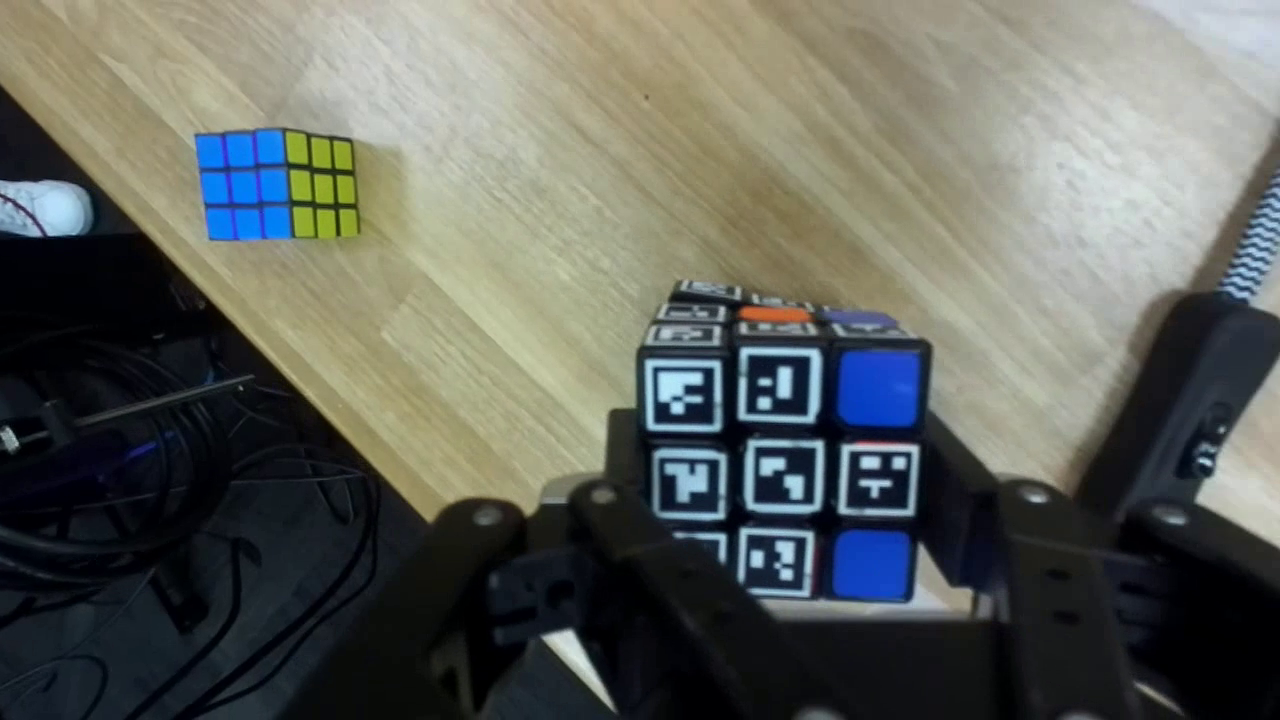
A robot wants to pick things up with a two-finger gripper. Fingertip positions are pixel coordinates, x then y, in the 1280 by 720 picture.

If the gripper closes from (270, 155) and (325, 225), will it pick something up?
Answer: No

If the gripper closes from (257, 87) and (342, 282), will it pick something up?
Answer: Yes

